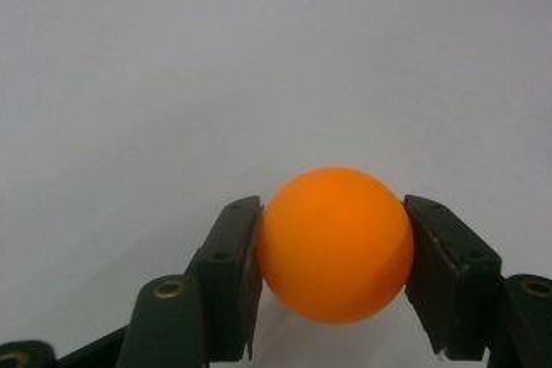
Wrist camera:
Prompt: Width of the orange ball please. Answer in meters. Roughly is fine.
Response: About 0.03 meters.

Prompt: Could you estimate how far the orange ball is from the camera? Answer in meters. Roughly is fine.
Response: About 0.07 meters.

